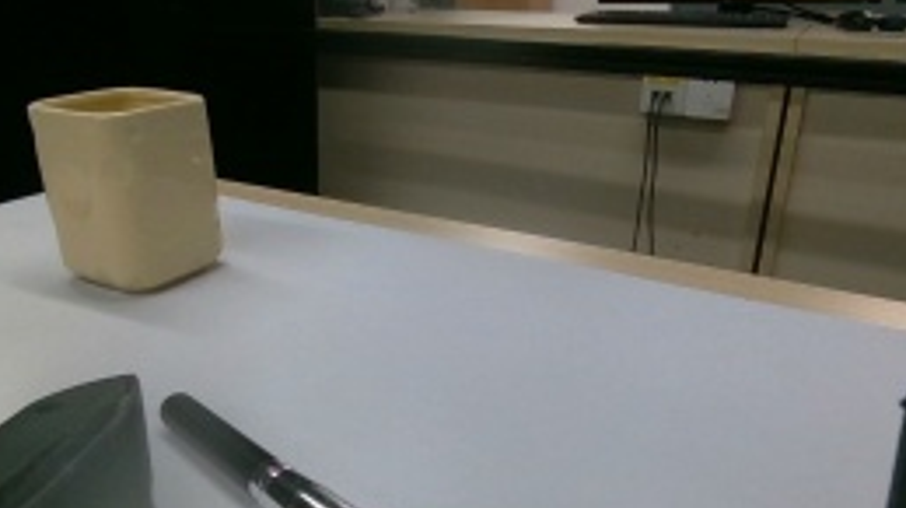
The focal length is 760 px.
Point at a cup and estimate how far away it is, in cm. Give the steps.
Position in the image: (124, 148)
Edges: (50, 202), (216, 174)
Apparent span = √((216 − 50)² + (202 − 174)²) = 168 px
True span ≈ 9.8 cm
Distance from the camera = focal length × true span / apparent span = 760 × 9.8 / 168 = 44.3 cm
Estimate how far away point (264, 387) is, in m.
0.364
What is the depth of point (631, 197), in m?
1.544
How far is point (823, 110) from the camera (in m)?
1.344
